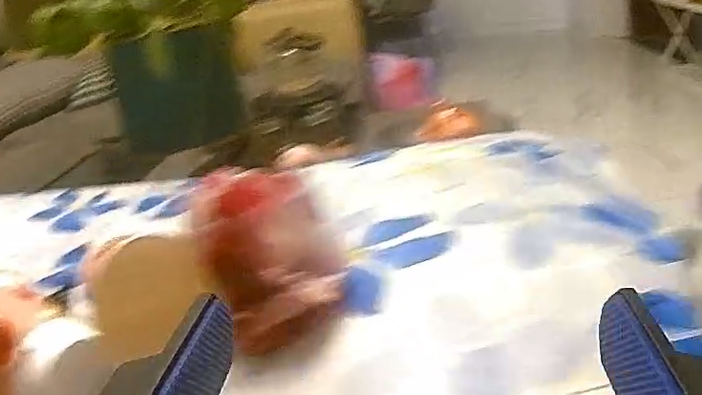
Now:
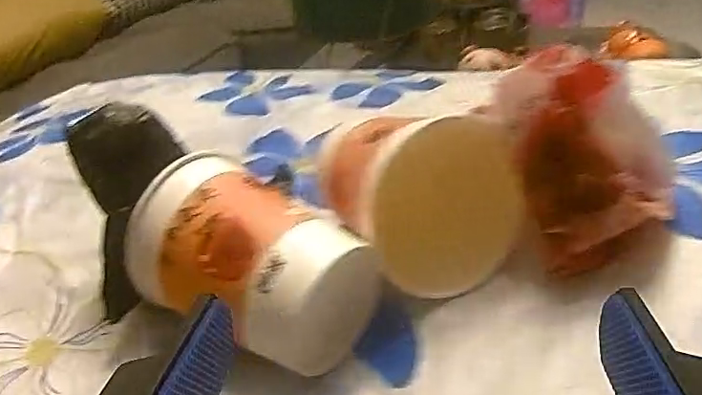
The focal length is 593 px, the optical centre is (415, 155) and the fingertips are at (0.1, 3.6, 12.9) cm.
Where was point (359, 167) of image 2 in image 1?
[92, 277]
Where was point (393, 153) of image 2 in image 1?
[107, 266]
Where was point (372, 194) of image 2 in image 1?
[100, 297]
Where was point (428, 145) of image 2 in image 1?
[131, 258]
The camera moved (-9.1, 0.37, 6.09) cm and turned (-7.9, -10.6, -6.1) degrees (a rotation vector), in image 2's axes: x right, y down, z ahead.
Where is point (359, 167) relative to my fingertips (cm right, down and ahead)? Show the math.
Same point in image 1: (92, 277)
Lens distortion: too large to triangulate
Depth ≈ 22.6 cm
Right of the camera = (x − centre x) × depth ÷ focal length = (359 − 415) × 22.6 ÷ 593 = -2.1 cm
Down from the camera = (y − centre y) × depth ÷ focal length = (167 − 155) × 22.6 ÷ 593 = 0.5 cm
From the fingertips = (right, down, depth) − fingertips = (-2.1, 0.5, 22.6) − (0.1, 3.6, 12.9) = (-2.2, -3.1, 9.7) cm
If I closed now, would that point be between the fingertips? no
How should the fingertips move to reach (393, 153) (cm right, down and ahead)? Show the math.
Same point in image 1: (107, 266)
Lens distortion: too large to triangulate
Depth ≈ 20.9 cm
Right of the camera = (x − centre x) × depth ÷ focal length = (393 − 415) × 20.9 ÷ 593 = -0.8 cm
Down from the camera = (y − centre y) × depth ÷ focal length = (153 − 155) × 20.9 ÷ 593 = -0.1 cm
From the fingertips = (right, down, depth) − fingertips = (-0.8, -0.1, 20.9) − (0.1, 3.6, 12.9) = (-0.9, -3.7, 8.0) cm
If I closed now, would that point be between the fingertips? no
